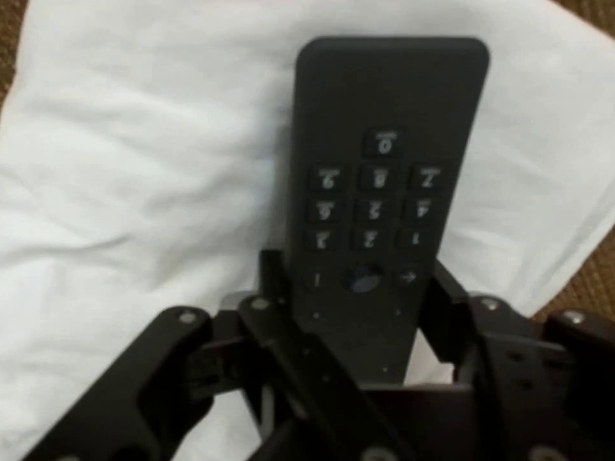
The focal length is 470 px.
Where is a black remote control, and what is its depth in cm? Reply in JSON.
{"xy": [386, 90], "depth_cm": 11.6}
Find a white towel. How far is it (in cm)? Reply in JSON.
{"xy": [133, 216], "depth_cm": 14.7}
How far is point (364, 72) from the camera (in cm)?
11.4
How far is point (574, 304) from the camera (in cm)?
18.9
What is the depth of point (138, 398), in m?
0.090
